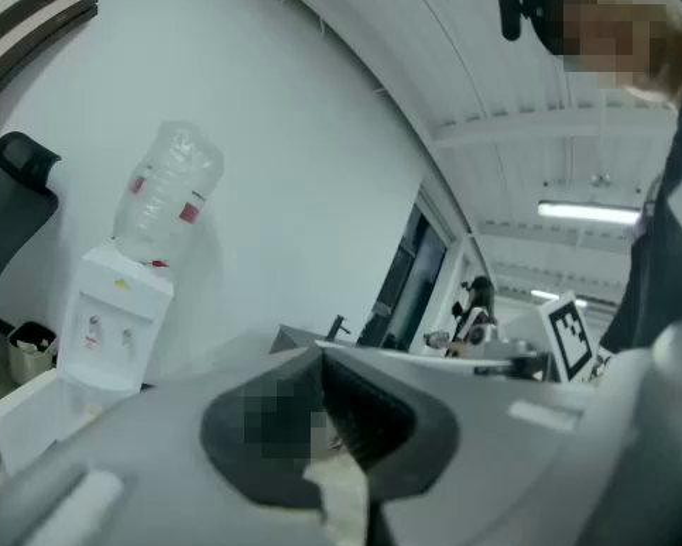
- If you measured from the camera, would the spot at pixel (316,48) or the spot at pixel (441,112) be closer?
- The spot at pixel (316,48).
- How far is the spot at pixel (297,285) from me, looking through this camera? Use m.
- 1.34 meters.
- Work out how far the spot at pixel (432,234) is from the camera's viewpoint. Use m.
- 3.00 meters.
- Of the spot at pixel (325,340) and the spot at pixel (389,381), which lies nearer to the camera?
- The spot at pixel (389,381).
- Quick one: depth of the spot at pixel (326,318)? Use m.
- 1.58 meters.
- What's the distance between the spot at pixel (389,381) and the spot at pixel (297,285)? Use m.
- 1.30 meters.
